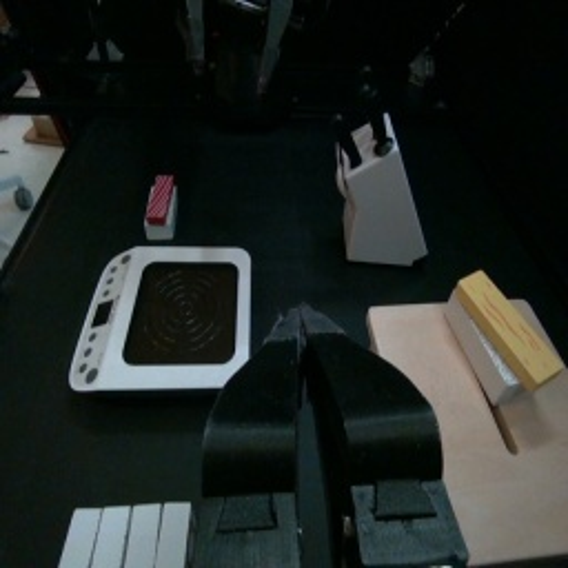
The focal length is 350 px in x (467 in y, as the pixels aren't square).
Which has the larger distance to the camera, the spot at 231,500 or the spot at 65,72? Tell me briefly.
The spot at 65,72 sits farther back.
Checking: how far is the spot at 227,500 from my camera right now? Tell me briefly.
Looks like 2.8 inches.
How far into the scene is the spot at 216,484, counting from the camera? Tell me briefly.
Maybe 2.8 inches.
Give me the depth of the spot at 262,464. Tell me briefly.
It's 2.8 inches away.
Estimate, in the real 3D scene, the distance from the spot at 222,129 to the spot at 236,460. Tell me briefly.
roughly 22.8 inches
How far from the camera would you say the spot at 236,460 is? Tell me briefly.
2.8 inches from the camera.
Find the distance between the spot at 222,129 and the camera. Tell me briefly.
Around 23.5 inches.
